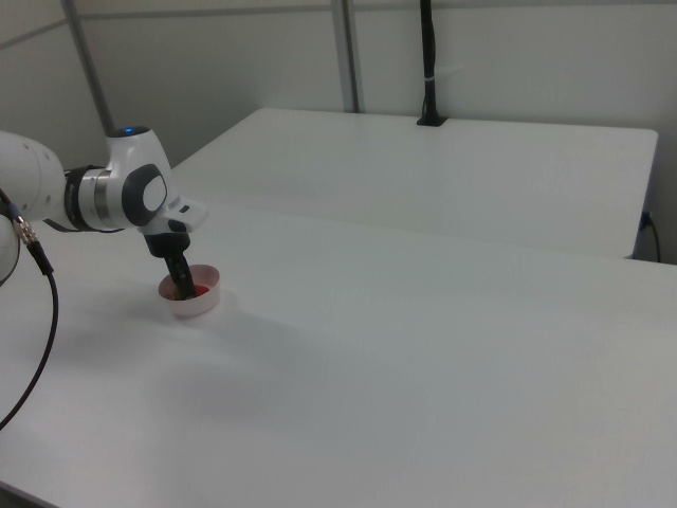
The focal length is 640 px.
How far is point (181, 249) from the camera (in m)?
1.159
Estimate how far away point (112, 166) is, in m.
1.004
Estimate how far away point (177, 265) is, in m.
1.165
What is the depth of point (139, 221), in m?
1.011
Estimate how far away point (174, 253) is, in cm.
115.2
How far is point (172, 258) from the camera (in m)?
1.156
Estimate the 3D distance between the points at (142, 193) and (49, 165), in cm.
22.1
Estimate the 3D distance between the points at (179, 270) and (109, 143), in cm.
25.4
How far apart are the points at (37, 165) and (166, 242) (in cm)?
39.3
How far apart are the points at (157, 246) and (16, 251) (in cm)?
48.9
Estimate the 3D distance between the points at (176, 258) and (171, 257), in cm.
0.8
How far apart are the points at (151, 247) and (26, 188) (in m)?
0.411
